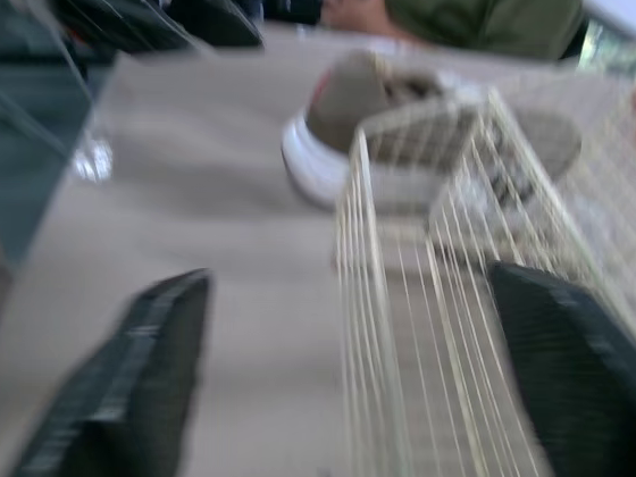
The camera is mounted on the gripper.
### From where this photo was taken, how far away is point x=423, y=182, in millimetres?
314mm.

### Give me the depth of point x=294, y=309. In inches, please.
10.3in.

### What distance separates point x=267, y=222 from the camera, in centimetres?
30.8cm.

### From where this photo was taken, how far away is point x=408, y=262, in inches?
11.6in.

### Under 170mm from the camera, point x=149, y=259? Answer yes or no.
No.

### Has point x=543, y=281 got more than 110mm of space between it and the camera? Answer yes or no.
No.

